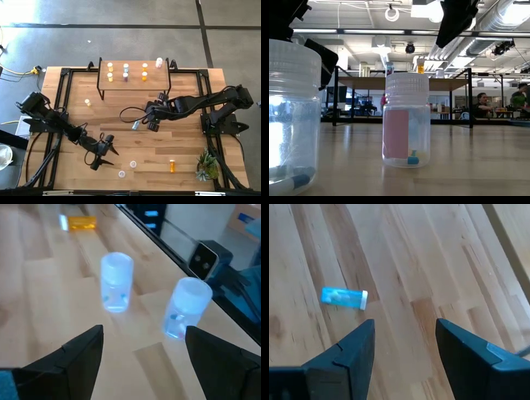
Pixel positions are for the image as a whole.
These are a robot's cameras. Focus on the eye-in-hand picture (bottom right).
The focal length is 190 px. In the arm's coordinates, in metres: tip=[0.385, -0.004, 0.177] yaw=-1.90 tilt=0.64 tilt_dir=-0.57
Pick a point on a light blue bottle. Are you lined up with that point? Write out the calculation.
Light blue bottle: at (343, 297)
Where the gripper would land if it went straight down: (375, 337)
Error right in the picture ≈ -0.049 m
Error up in the picture ≈ 0.054 m
Picture right, in the arm's axes = (cos(yaw), sin(yaw)) = (cos(-1.90), sin(-1.90)) = (-0.323, -0.946)
Picture up, in the arm's axes = (-sin(yaw), cos(yaw)) = (0.946, -0.323)
Move = error right × picture right + error up × picture up = -0.049 × (-0.323, -0.946) + 0.054 × (0.946, -0.323) = (0.067, 0.029) m
Target = tip + move = (0.385, -0.004) + (0.067, 0.029) = (0.452, 0.025) m
Distance to move = √(0.067² + 0.029²) = 0.073 m
Lined up (within 0.02 m)? 0.073 ≥ 0.02, so no
